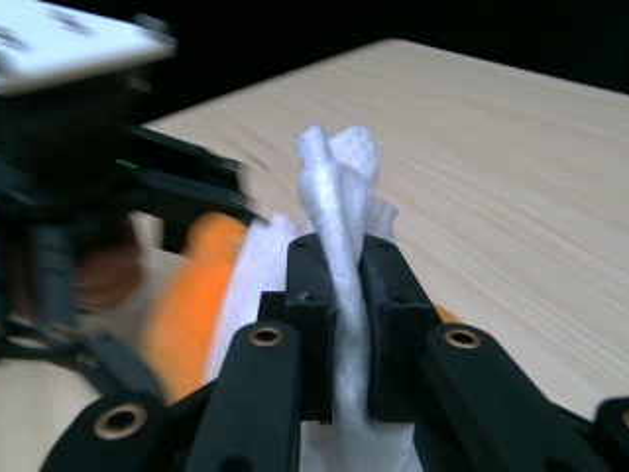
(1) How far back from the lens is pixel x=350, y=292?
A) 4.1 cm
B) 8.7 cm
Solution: B
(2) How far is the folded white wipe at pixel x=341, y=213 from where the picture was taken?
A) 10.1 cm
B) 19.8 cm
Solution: A
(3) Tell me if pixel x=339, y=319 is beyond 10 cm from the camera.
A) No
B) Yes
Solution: A
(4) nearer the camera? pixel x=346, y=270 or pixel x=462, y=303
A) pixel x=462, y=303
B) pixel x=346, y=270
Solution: B
